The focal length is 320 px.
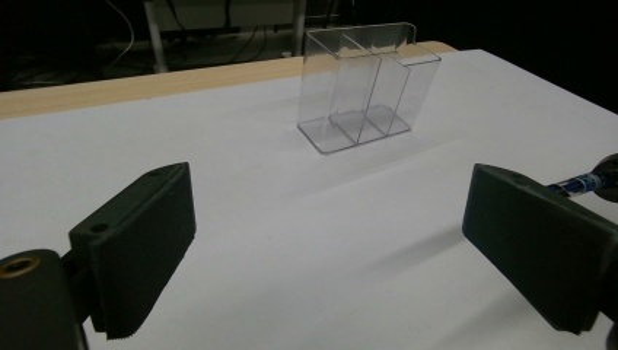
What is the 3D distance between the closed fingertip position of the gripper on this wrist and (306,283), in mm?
130

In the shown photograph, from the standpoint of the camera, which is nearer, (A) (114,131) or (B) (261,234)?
(B) (261,234)

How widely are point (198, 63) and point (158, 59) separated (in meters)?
0.27

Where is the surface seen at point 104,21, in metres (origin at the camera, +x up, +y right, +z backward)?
(0.829, -1.104, -1.688)

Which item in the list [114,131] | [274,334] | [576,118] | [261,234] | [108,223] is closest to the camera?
[108,223]

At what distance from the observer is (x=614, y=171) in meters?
0.20

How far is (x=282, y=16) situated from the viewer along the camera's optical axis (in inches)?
65.03

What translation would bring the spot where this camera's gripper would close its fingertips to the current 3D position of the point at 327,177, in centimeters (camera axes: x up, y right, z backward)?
(0.0, 0.7, -18.7)

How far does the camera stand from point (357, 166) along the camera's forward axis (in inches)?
12.37

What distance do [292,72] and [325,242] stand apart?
0.33 m

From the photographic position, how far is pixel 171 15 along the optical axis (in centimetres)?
142.8

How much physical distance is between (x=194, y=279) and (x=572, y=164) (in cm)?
41.8

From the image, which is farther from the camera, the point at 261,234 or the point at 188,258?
the point at 261,234

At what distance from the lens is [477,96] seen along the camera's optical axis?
1.494 feet

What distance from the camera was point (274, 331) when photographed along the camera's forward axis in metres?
0.19

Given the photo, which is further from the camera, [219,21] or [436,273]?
[219,21]

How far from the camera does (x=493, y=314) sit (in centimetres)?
21.7

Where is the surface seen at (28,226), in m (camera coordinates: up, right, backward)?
(-0.037, -0.202, -0.226)

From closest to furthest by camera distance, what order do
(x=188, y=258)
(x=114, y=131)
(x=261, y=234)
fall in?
1. (x=188, y=258)
2. (x=261, y=234)
3. (x=114, y=131)

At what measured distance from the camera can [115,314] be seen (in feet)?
0.21

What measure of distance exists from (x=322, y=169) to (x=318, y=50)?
0.11 metres

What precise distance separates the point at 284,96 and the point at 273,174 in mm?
143

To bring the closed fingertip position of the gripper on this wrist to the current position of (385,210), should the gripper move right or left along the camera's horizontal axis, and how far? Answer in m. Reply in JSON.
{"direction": "right", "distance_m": 0.056}

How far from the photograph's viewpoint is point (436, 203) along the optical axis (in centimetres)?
29.0

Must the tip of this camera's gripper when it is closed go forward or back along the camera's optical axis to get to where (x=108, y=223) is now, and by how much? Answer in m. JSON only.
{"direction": "back", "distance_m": 0.047}

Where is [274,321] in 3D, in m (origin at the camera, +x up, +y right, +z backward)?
(-0.092, -0.022, -0.198)

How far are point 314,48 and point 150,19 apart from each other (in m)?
1.44
